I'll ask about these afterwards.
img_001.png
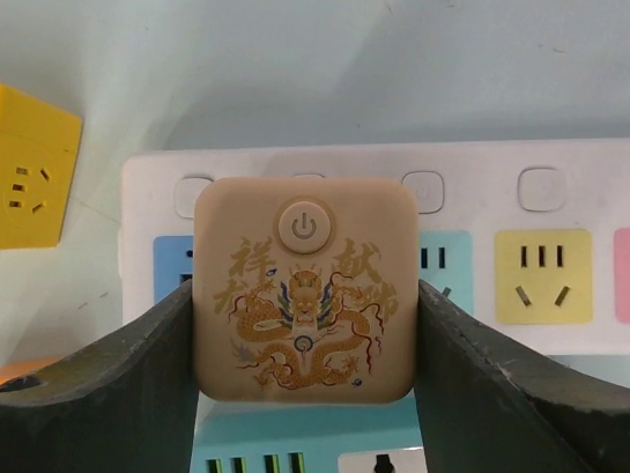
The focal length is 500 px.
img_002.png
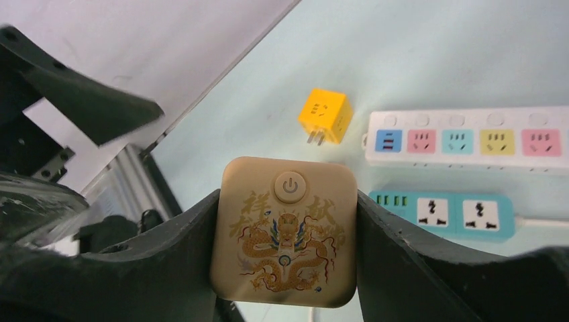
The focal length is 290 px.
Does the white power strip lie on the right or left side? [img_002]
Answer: Right
